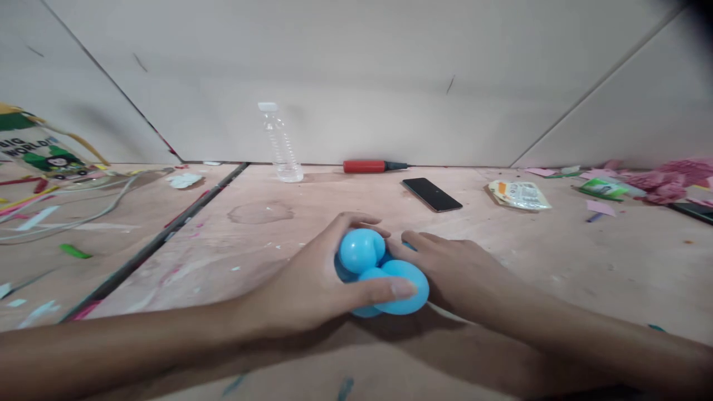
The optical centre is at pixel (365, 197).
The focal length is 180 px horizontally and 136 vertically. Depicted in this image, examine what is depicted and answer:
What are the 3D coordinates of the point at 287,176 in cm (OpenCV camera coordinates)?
(-20.1, -7.3, 46.6)

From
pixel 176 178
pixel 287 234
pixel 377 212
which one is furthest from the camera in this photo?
pixel 176 178

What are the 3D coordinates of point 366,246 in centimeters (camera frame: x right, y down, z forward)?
(0.1, 6.1, 17.0)

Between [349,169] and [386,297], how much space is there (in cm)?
45.7

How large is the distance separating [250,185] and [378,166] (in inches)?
13.59

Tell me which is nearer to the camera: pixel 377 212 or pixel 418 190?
pixel 377 212

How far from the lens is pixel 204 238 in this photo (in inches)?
11.86

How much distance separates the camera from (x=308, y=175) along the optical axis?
1.695 ft

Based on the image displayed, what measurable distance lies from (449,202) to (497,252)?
0.164 meters

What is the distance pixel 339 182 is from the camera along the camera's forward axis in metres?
0.484

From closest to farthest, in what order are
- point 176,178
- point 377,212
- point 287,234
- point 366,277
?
1. point 366,277
2. point 287,234
3. point 377,212
4. point 176,178

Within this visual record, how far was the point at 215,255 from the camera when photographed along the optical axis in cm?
27.4

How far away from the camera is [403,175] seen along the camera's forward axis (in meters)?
0.538

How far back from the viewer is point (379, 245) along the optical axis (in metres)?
0.182

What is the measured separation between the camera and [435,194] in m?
0.455

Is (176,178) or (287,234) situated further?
(176,178)

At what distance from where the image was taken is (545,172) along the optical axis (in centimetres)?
65.9

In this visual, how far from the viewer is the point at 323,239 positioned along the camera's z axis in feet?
0.549

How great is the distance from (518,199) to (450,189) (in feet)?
0.564

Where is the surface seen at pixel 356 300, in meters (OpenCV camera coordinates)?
(-0.006, 0.089, 0.117)

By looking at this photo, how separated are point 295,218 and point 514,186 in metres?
0.568

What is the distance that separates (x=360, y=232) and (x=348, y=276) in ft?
0.171
